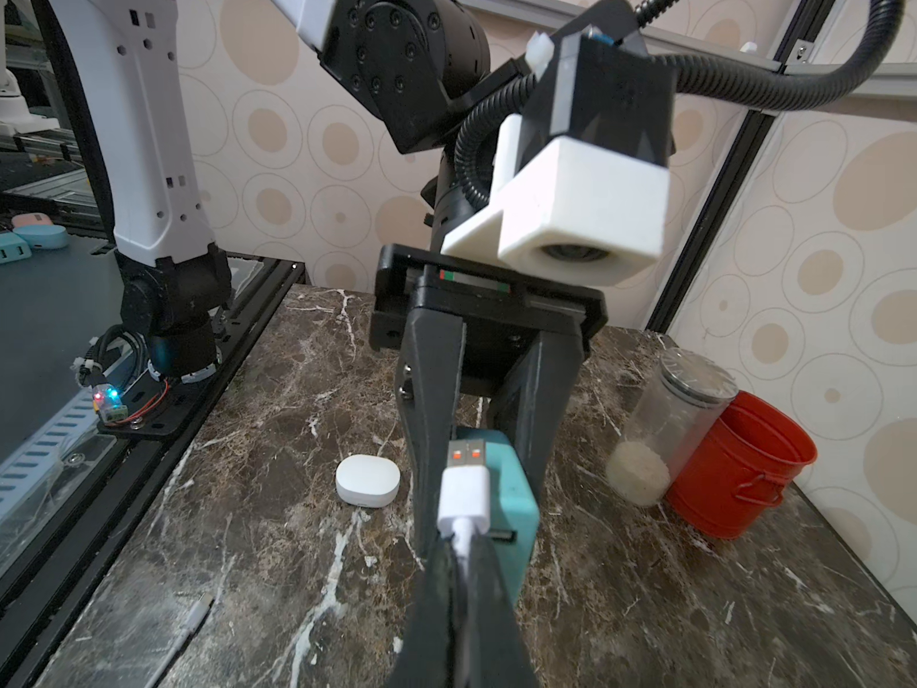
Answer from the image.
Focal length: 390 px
To be centred horizontally in the shot, must the red bucket at (755,450) move to the right or to the left?
Left.
Left or right: in which direction does the jar at (690,390) need to move to be horizontally centred, with the camera kept still?
Left.
